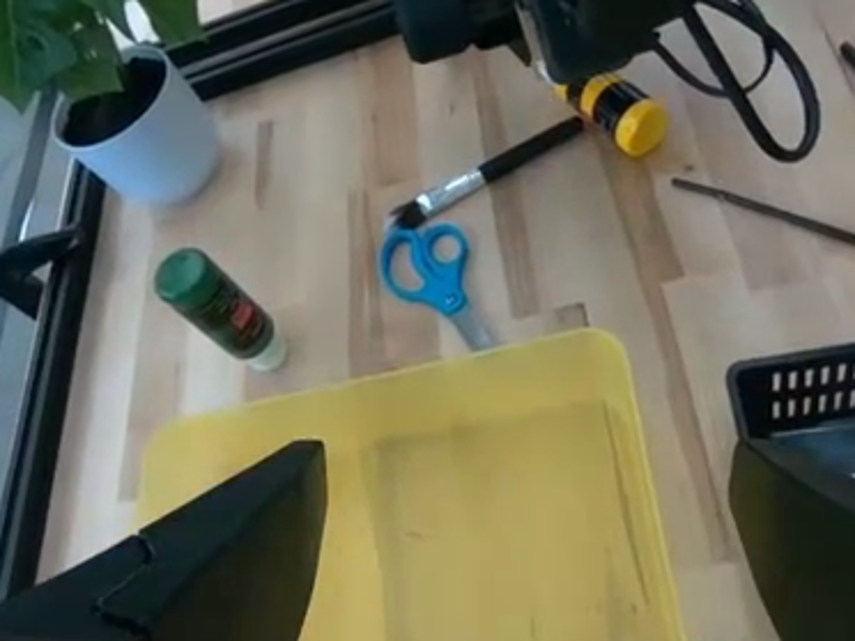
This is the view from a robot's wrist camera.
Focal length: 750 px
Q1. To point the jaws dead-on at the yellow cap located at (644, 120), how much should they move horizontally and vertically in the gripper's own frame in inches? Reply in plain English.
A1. Just 3.7 in right and 1.0 in up.

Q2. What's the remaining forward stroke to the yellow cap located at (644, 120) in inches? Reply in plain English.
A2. About 14.2 in.

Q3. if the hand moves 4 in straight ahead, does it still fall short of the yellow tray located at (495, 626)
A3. Yes

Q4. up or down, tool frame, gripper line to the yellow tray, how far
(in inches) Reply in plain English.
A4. Go 7.9 in down.

